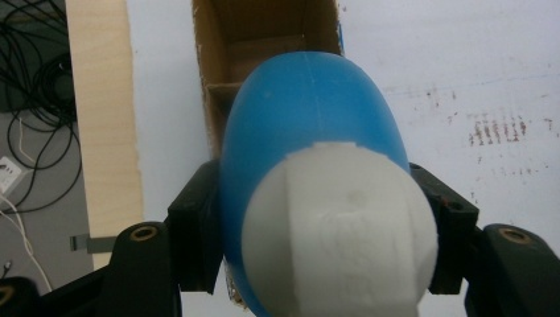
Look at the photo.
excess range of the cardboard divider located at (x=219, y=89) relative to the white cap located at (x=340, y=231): 14.2 centimetres.
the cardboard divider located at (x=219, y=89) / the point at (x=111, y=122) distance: 25.8 centimetres.
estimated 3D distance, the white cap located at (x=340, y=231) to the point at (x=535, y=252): 4.5 centimetres.
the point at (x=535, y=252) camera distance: 6.1 centimetres.
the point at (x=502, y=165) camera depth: 35.7 centimetres.
